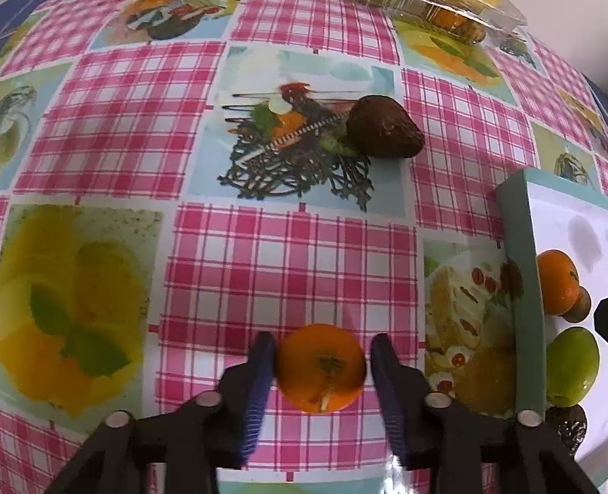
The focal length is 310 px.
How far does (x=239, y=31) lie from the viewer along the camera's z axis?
18.0 cm

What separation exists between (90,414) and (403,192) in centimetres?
19.6

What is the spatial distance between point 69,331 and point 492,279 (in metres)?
0.225

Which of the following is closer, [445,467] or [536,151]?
[445,467]

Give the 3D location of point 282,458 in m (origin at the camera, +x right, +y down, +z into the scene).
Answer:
(-0.011, 0.091, 0.113)

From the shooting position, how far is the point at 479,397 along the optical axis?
0.437ft

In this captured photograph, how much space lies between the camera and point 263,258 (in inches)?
5.51

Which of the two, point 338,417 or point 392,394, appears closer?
point 392,394

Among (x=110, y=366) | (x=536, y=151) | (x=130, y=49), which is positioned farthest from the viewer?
(x=536, y=151)

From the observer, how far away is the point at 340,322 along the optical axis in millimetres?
136

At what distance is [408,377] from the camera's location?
8.6 cm

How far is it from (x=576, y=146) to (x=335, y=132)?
256 millimetres

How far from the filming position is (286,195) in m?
0.151

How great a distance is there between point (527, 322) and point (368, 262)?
0.314ft

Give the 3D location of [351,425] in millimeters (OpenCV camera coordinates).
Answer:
(20, 80, 122)

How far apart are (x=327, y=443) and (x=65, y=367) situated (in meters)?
0.129

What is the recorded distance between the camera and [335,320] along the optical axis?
13.7 centimetres

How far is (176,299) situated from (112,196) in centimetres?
6.6

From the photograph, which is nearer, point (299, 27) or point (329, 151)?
point (329, 151)

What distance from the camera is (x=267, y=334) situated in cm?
11.2

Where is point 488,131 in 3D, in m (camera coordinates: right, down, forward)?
(0.132, -0.086, 0.187)

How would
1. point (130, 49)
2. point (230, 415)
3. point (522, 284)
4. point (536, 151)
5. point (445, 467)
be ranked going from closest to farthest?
point (445, 467), point (230, 415), point (522, 284), point (130, 49), point (536, 151)

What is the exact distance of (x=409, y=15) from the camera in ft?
0.721
